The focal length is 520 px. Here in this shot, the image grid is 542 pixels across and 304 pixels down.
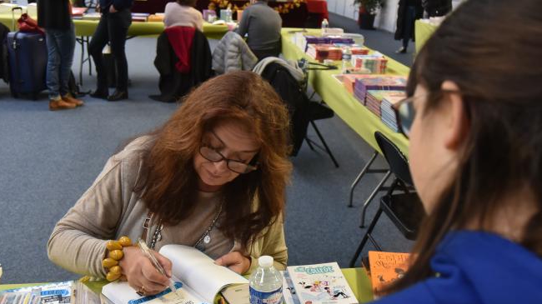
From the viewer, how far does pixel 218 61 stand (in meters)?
4.59

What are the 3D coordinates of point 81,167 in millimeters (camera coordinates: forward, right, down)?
(3615, -1295, 108)

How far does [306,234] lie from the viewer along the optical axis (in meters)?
2.98

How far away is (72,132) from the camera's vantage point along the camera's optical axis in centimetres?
426

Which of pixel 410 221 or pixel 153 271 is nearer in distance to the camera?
pixel 153 271

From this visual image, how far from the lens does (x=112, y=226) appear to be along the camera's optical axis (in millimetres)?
1447

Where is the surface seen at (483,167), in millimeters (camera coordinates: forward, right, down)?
(502, 207, 15)

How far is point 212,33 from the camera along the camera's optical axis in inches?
221

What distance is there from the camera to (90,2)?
7.68 metres

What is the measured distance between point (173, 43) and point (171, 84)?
1.51 feet

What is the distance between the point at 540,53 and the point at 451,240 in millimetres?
195

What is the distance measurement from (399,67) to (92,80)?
11.3 ft

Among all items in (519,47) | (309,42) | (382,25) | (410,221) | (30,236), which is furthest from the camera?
(382,25)

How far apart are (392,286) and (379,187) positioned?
7.78 ft

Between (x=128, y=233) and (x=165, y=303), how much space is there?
35 centimetres

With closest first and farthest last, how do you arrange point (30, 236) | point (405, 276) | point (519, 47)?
point (519, 47) → point (405, 276) → point (30, 236)

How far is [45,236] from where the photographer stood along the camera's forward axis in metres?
2.78

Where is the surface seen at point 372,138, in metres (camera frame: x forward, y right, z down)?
(2.93, 0.57, -0.08)

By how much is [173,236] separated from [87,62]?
548 centimetres

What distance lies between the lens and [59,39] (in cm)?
453

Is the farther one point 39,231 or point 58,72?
point 58,72

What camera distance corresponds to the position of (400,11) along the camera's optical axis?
8271 millimetres

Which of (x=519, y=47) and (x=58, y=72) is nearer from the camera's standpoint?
(x=519, y=47)
